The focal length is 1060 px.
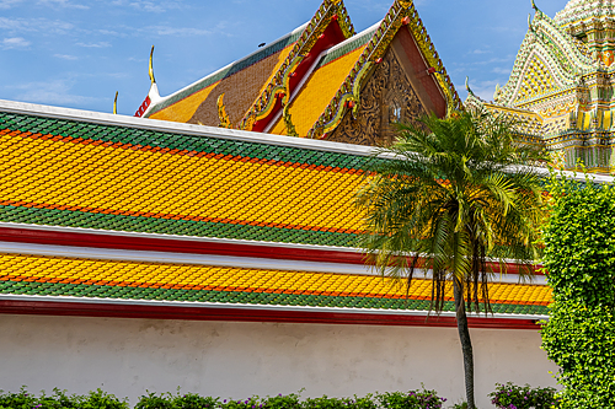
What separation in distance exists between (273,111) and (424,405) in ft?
28.8

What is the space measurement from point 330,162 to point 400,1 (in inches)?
170

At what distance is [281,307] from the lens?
15962 mm

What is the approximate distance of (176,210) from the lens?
1738cm

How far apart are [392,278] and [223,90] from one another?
39.3 ft

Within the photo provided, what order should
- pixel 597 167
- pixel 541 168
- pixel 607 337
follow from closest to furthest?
1. pixel 607 337
2. pixel 541 168
3. pixel 597 167

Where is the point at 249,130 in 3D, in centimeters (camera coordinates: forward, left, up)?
(2196, 120, 153)

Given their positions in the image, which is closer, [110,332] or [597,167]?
[110,332]

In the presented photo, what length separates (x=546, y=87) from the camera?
1640 inches

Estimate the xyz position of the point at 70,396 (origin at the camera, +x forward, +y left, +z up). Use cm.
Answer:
(1526, 333, -271)

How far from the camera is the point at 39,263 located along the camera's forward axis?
15683 millimetres

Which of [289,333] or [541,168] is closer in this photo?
[289,333]

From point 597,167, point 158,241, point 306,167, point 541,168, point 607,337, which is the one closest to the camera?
point 607,337

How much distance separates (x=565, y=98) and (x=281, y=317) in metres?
26.8

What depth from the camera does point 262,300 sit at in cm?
1599

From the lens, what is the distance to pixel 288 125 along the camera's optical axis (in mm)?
21088

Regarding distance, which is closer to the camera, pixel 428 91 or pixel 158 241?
pixel 158 241

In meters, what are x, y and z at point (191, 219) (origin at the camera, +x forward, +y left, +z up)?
(17.28, 1.87, -0.24)

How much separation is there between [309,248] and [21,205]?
458 cm

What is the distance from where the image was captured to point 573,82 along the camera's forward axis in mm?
39898

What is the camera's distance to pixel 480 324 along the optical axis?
17.7 metres

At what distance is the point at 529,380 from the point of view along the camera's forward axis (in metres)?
18.2

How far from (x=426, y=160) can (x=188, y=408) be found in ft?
16.0
